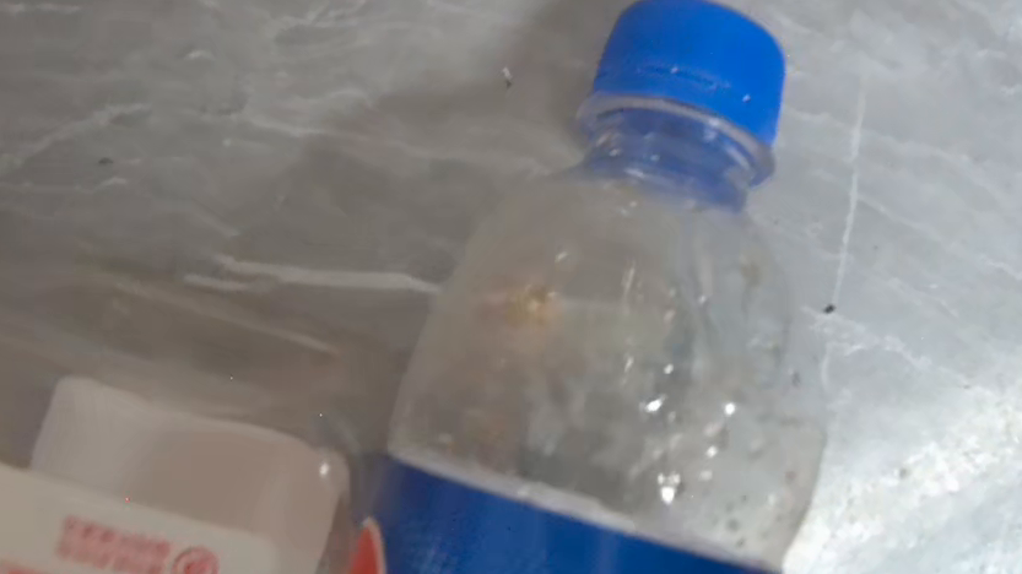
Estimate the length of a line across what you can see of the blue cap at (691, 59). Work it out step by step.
Physical size ~ 2.8 cm
Opposite edges: (610, 35), (782, 87)
Size in pixels = sqrt((782 - 610)**2 + (87 - 35)**2) = 180 px
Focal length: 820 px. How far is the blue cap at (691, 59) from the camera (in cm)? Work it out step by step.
Distance = focal length * physical size / size in pixels = 820 * 2.8 / 180 = 12.8 cm
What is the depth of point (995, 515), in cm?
15.9
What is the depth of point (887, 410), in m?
0.157
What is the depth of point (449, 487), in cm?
9.7
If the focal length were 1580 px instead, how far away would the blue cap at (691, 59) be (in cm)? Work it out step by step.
Distance = focal length * physical size / size in pixels = 1580 * 2.8 / 180 = 24.6 cm
